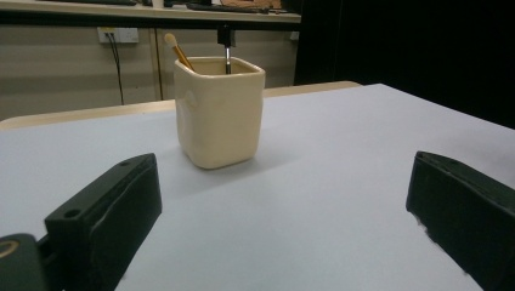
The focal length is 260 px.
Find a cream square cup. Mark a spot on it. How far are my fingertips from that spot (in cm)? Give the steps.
Where the fingertips would meet: at (280, 162), depth ~ 11.4 cm
Cream square cup: at (219, 97), depth ~ 25.6 cm
Forward = object depth - fingertip depth = 25.6 - 11.4 = 14.2 cm
Right of the fingertips ~ -4.7 cm
Down from the fingertips ~ -5.4 cm
Straight-line distance = sqrt(forward**2 + right**2 + down**2) = sqrt(14.2**2 + (-4.7)**2 + (-5.4)**2) = 15.9 cm
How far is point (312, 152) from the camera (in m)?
0.362
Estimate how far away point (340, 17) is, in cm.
143.8
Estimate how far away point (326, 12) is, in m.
1.395
